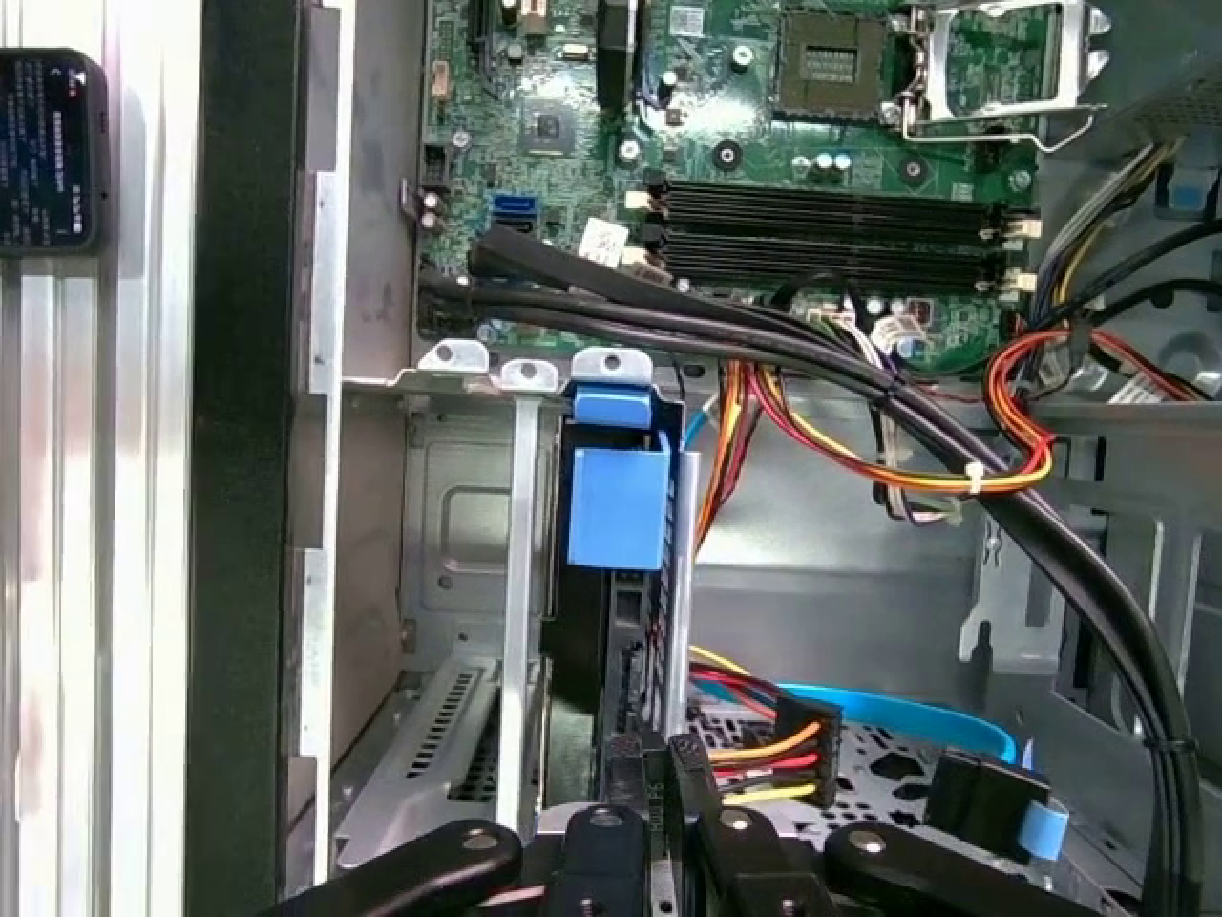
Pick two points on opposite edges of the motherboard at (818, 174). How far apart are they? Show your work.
True span ≈ 24.5 cm
Endpoints: (424, 125), (1032, 201)
Span in the image = √((1032 - 424)² + (201 - 125)²) = 613 px
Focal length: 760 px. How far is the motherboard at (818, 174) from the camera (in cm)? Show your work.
Distance = focal length · true span / span in the image = 760 · 24.5 / 613 = 30.4 cm
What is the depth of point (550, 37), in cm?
29.4
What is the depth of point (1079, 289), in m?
0.30
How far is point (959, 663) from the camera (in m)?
0.33
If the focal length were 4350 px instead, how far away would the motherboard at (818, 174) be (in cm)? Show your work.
Distance = focal length · true span / span in the image = 4350 · 24.5 / 613 = 173.9 cm
